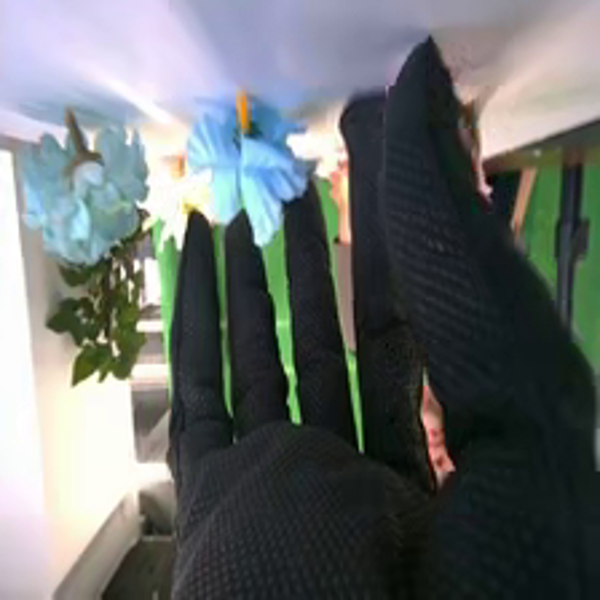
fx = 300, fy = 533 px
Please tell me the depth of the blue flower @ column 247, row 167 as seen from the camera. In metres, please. 0.120 metres.
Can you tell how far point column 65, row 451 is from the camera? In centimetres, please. 245.8 centimetres.
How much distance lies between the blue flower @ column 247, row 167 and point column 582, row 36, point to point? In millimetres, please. 106 millimetres.
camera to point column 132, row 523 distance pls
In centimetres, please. 353.0 centimetres.
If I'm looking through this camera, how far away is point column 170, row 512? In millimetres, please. 3860 millimetres.
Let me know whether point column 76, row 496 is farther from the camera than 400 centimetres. Nope.
